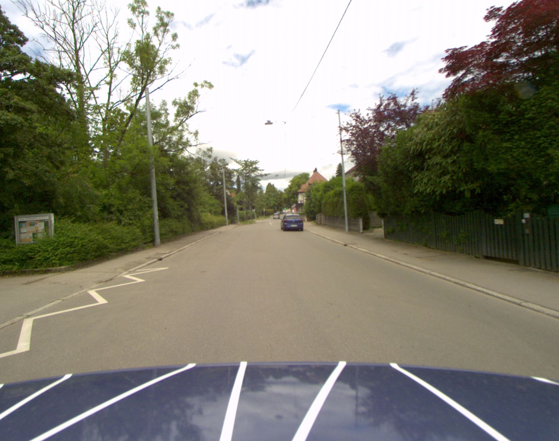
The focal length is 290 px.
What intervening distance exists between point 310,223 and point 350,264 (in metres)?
26.5

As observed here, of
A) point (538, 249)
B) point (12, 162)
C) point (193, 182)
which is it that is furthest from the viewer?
point (193, 182)

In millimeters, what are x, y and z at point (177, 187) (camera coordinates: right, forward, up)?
(-7962, 21721, 2533)

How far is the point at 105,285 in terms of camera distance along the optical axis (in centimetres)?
761

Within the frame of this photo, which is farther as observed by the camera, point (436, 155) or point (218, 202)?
point (218, 202)

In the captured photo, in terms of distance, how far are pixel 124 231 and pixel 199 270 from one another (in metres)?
6.32

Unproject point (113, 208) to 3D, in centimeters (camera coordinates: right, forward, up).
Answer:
(-934, 1537, 69)

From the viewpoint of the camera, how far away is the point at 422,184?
33.0 ft

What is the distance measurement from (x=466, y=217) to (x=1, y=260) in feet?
46.5

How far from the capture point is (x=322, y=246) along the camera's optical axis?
48.9 ft

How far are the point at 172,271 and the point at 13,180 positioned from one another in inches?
214

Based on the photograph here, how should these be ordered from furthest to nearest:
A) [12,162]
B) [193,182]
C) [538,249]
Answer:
1. [193,182]
2. [12,162]
3. [538,249]

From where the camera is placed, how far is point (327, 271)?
8389 mm

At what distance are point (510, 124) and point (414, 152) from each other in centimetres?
344

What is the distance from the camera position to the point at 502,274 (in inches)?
290

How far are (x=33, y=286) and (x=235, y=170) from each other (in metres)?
45.0

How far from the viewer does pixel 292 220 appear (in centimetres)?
2370

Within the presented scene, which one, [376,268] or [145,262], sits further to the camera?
[145,262]

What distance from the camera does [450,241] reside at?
996 centimetres

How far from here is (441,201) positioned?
9663 mm

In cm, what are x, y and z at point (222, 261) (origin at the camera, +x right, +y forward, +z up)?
(-212, 1051, -150)

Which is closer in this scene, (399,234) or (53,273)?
(53,273)

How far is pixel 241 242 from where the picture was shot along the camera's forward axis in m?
17.3
